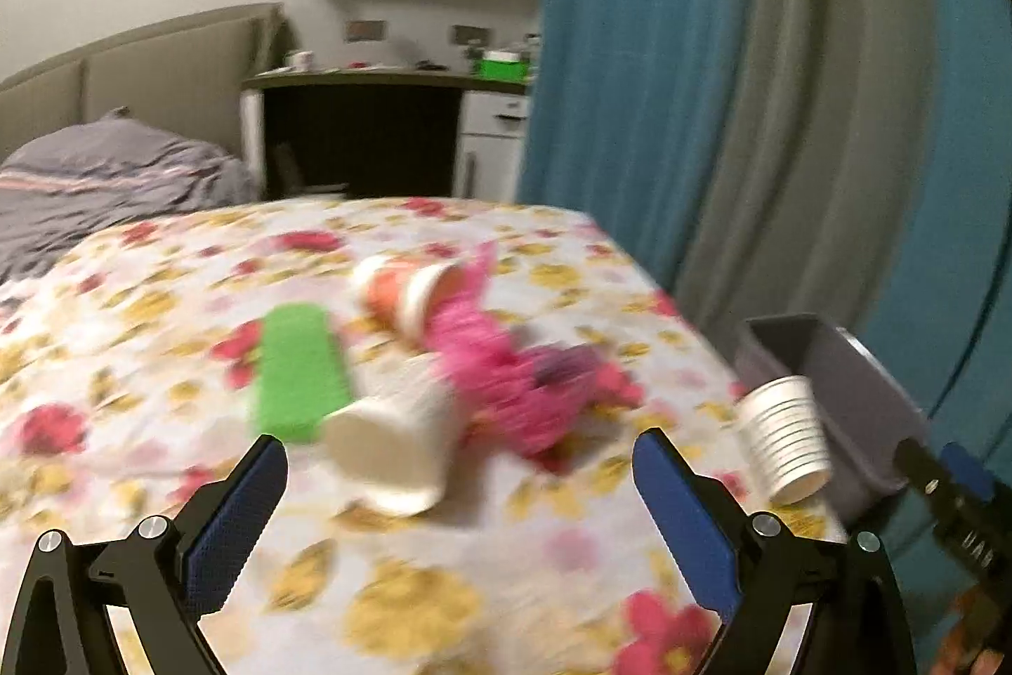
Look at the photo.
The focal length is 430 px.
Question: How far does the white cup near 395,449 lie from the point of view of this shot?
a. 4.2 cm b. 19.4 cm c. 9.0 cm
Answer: b

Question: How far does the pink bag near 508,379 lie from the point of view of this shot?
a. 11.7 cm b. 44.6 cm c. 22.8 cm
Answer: c

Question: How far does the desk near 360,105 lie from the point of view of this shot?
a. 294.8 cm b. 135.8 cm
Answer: b

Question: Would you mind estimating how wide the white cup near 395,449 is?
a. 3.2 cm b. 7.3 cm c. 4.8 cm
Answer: b

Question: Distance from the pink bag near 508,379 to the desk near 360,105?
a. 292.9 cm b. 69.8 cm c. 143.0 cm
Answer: c

